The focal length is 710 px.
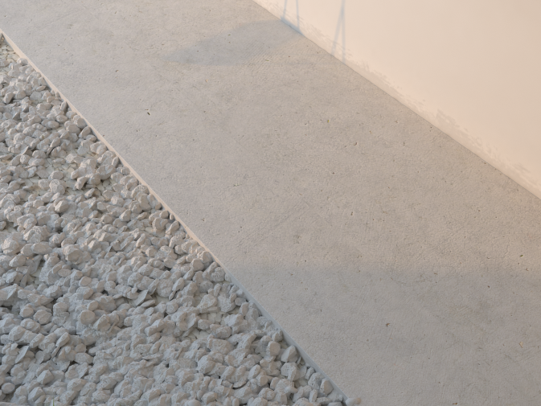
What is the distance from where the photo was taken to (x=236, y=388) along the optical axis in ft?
6.62

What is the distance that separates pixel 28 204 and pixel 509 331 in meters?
1.69

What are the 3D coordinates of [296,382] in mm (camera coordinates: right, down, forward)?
(76, 527, 2049)

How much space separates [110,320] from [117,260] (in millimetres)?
262

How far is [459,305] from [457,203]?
46 centimetres

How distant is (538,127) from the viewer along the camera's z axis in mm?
2433

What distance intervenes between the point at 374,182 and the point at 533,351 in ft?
2.76

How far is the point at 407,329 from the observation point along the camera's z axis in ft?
6.98

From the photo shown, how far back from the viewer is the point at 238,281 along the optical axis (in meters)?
2.26

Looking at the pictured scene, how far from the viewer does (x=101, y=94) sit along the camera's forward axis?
9.79 feet

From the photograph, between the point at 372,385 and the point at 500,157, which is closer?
the point at 372,385

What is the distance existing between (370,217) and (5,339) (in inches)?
49.6

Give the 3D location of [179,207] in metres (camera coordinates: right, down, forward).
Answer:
(-0.32, 0.02, 2.50)

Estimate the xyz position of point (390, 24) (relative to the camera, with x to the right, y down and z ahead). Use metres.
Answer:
(0.46, -0.68, 2.82)

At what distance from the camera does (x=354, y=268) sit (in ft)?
7.55

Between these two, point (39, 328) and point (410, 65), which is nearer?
point (39, 328)

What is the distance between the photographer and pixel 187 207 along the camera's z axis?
2.50 m

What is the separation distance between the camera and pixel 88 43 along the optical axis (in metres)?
3.26

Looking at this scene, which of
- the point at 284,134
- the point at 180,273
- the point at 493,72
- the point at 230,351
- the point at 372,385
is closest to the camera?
the point at 372,385

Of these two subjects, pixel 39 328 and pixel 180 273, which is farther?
pixel 180 273

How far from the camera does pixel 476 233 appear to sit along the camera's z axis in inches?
95.4

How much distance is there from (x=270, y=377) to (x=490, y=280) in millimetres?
788

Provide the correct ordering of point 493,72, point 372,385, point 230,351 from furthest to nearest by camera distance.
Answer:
1. point 493,72
2. point 230,351
3. point 372,385
